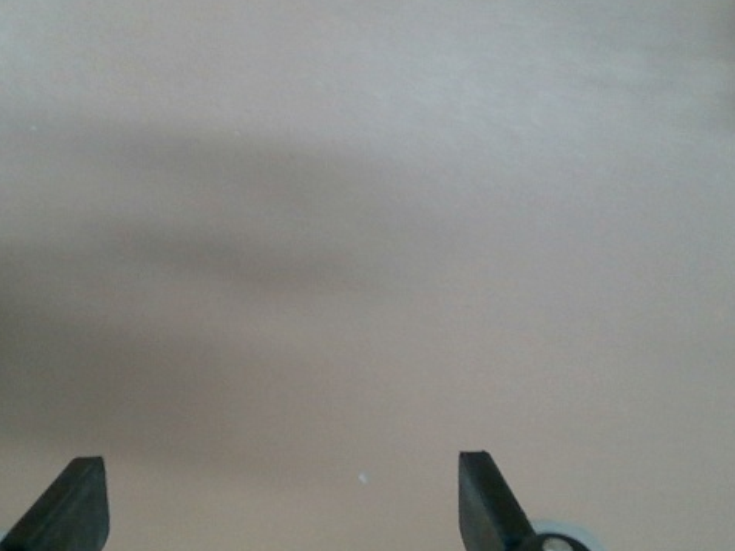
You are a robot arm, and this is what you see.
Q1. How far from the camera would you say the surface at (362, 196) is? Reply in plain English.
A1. About 20 in from the camera.

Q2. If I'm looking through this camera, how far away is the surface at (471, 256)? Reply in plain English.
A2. Approximately 21 in.

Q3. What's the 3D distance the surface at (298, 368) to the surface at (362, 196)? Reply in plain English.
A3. They're about 7 in apart.

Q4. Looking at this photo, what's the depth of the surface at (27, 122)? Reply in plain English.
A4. Approximately 20 in.

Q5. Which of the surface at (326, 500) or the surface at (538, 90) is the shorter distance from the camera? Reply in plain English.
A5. Looks like the surface at (538, 90).

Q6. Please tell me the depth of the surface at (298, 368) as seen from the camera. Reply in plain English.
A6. The surface at (298, 368) sits about 22 in away.

